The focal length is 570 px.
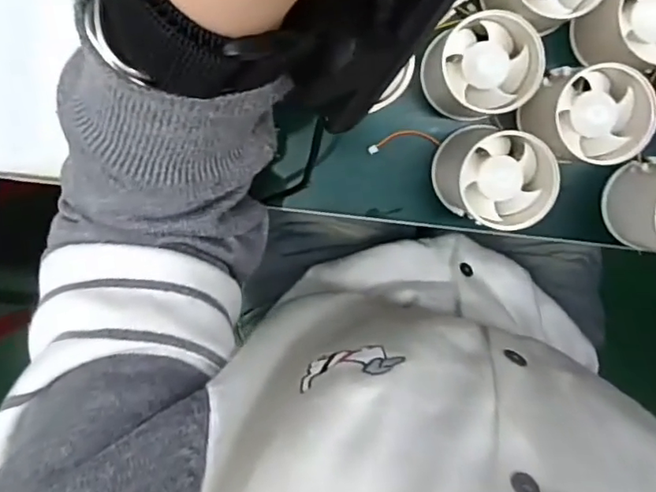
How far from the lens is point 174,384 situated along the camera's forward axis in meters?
0.229

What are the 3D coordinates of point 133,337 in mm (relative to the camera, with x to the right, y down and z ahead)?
(-76, 34, 225)

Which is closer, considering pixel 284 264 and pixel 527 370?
pixel 527 370

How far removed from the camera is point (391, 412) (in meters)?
0.256

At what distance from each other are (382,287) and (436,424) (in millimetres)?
218

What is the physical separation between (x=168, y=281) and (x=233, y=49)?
13.8cm

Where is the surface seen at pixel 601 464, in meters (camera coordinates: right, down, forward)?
(0.118, 0.092, 0.268)

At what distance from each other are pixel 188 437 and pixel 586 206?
26.7cm

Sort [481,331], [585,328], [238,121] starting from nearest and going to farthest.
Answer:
[238,121] → [481,331] → [585,328]

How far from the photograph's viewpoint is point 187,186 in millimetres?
218

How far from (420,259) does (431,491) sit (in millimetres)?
262

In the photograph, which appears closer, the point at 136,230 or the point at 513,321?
the point at 136,230

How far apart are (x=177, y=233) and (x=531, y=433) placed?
18.5 centimetres

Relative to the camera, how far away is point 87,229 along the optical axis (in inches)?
9.76

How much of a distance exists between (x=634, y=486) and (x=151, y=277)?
220mm

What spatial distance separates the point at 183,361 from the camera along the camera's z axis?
236 millimetres

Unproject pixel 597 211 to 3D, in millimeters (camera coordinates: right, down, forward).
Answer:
(162, -23, 353)

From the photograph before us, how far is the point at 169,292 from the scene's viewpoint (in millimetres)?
240

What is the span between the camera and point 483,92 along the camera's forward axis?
295 mm

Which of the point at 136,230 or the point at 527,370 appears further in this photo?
the point at 527,370

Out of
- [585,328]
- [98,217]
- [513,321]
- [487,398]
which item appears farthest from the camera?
[585,328]

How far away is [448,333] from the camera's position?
0.327 meters

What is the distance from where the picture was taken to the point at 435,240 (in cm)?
48.9
